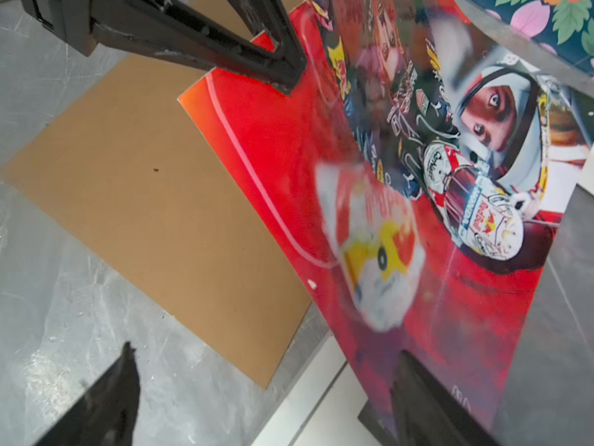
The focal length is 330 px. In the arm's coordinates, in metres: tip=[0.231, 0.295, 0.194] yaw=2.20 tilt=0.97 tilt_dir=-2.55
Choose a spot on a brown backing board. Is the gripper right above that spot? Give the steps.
Brown backing board: pixel (123, 172)
Where the gripper would land: (248, 371)
Gap right in the image ≈ -0.121 m
Gap up in the image ≈ 0.158 m
Image right, in the arm's axes = (cos(yaw), sin(yaw)) = (cos(2.20), sin(2.20)) = (-0.589, 0.808)
Image up, in the arm's axes = (-sin(yaw), cos(yaw)) = (-0.808, -0.589)
Move = gap right × image right + gap up × image up = -0.121 × (-0.589, 0.808) + 0.158 × (-0.808, -0.589) = (-0.056, -0.191) m
Target = tip + move = (0.231, 0.295) + (-0.056, -0.191) = (0.175, 0.104) m
Distance to move = √((-0.056)² + (-0.191)²) = 0.199 m
Lined up (within 0.02 m)? 0.199 ≥ 0.02, so no
